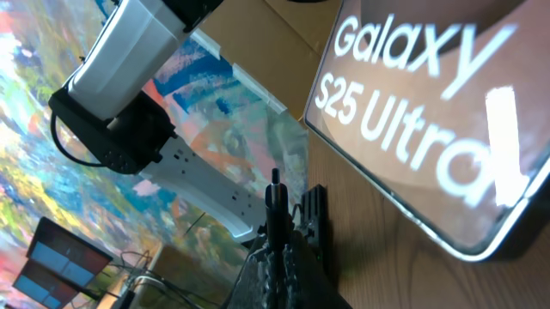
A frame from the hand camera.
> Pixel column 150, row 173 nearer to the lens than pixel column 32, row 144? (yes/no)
yes
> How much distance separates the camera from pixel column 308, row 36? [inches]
Roughly 32.3 inches from the viewpoint.
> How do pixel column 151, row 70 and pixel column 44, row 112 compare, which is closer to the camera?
Pixel column 151, row 70 is closer.
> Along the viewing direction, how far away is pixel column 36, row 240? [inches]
Roughly 52.9 inches.
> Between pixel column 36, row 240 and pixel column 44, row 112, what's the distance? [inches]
roughly 26.4 inches
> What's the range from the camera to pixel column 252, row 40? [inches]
The camera is 33.4 inches from pixel column 252, row 40.
